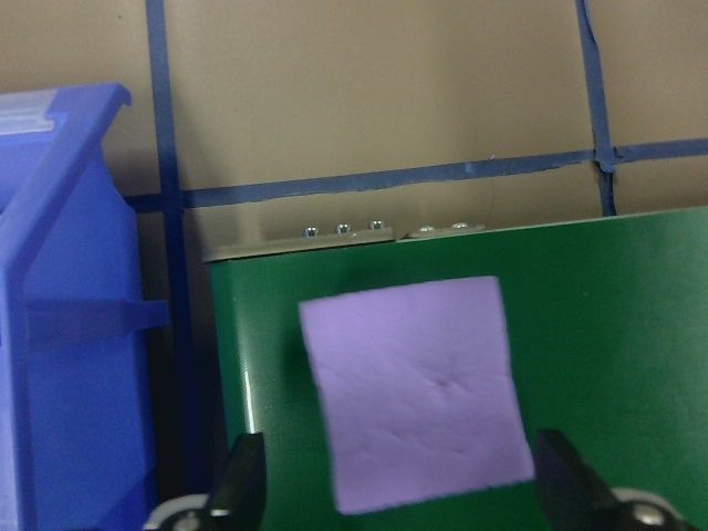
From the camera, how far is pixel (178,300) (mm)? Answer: Roughly 277 mm from the viewpoint.
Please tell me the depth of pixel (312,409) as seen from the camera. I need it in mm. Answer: That's 212 mm.
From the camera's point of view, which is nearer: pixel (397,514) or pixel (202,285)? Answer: I'd say pixel (397,514).
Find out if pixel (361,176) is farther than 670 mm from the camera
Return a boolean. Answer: False
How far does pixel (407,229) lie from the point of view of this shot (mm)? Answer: About 280 mm.
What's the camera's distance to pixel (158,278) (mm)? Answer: Roughly 277 mm from the viewpoint.
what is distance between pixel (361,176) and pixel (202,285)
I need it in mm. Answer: roughly 105 mm
